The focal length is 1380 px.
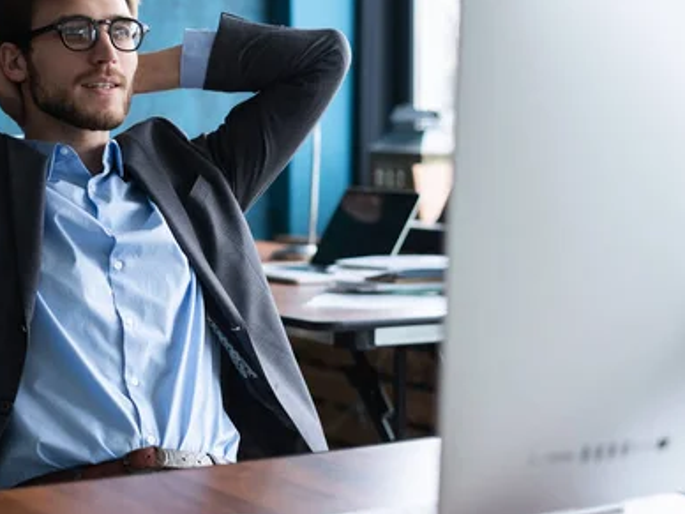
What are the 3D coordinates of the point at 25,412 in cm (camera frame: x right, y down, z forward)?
(-40, 20, 172)

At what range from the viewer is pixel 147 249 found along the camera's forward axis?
186cm

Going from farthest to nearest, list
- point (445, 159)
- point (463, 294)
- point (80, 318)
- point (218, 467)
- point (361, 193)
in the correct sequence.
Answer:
point (445, 159) → point (361, 193) → point (80, 318) → point (218, 467) → point (463, 294)

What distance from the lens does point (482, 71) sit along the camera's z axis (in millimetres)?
803

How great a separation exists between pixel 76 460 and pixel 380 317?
104 cm

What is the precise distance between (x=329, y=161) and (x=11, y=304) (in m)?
3.24

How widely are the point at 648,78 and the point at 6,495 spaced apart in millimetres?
695

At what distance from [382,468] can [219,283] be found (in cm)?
59

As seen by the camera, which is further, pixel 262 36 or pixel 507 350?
pixel 262 36

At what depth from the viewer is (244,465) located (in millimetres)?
1364

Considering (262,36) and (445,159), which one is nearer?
(262,36)

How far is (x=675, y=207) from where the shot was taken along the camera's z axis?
88 centimetres

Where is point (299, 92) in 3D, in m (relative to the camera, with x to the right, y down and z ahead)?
(-0.07, -0.26, 2.16)

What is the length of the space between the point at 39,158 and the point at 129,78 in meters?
0.20

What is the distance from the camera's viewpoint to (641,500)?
1253mm

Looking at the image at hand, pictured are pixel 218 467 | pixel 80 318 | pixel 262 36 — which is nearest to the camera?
pixel 218 467

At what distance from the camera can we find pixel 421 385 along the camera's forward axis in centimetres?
369

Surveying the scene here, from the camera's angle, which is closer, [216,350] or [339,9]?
[216,350]

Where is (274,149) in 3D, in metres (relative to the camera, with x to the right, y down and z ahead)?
(-0.10, -0.16, 2.10)

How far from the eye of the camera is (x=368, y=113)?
16.3 feet

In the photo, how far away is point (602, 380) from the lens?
0.86 metres

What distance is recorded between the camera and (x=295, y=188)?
486 cm

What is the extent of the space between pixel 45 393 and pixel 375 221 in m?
1.74
